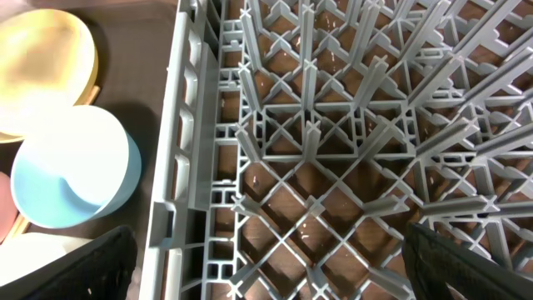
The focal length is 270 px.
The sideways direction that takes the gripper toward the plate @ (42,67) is left.
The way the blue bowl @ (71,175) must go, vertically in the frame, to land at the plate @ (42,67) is up.
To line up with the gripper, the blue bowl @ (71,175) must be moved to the right in this image.
